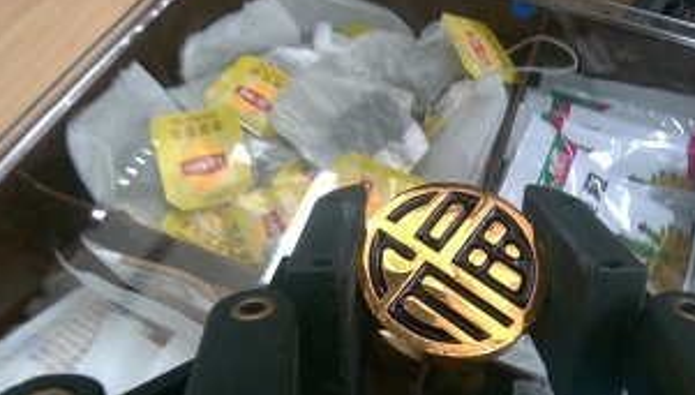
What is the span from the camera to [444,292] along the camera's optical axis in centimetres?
8.8

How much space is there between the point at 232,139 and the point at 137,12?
0.053 metres

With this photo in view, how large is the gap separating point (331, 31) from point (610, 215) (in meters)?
0.129

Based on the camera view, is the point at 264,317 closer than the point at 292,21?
Yes

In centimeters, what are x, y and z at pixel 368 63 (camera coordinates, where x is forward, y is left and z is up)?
(17.9, -0.8, 4.7)

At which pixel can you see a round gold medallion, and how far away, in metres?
(451, 271), 0.090 metres

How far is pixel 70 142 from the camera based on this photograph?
0.503 ft

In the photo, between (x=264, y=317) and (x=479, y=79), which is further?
(x=479, y=79)

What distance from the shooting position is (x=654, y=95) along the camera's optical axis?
174 mm

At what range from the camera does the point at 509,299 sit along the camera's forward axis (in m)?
0.085

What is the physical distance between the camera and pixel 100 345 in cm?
15.4

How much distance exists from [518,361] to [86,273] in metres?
0.111

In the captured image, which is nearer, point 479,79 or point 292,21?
point 479,79

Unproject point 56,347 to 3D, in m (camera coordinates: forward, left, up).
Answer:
(0.155, 0.085, -0.045)

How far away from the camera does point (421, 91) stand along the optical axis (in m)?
0.174

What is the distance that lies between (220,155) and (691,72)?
0.164m

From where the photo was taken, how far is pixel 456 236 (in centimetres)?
9.4

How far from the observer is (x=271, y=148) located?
17.3 centimetres
